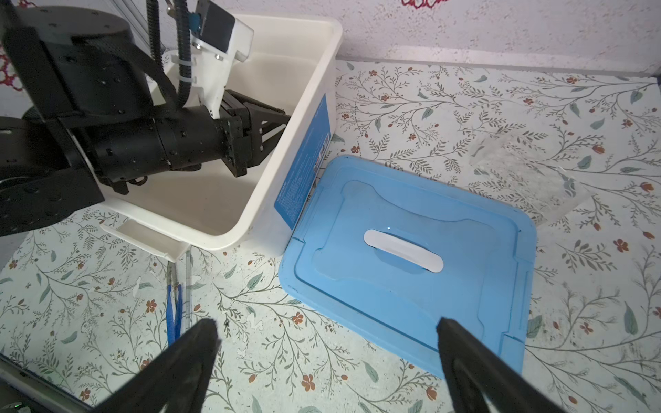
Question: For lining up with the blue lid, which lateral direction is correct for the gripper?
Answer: Right

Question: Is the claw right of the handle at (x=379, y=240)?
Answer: No

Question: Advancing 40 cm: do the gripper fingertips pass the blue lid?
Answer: Yes

